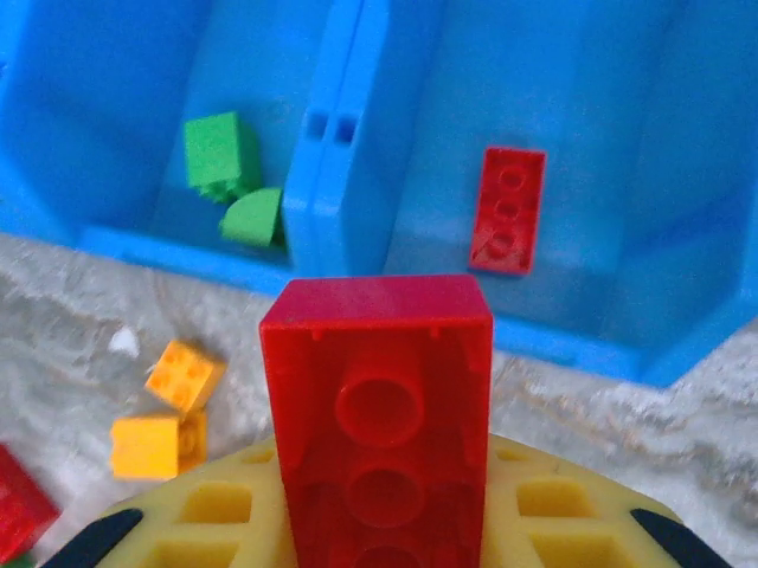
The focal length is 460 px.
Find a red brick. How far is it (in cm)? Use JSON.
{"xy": [377, 414], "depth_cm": 6.2}
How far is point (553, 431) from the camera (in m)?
0.252
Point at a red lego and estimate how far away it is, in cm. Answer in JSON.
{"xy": [507, 210], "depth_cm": 24.8}
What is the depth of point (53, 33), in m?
0.211
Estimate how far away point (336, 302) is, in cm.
6.6
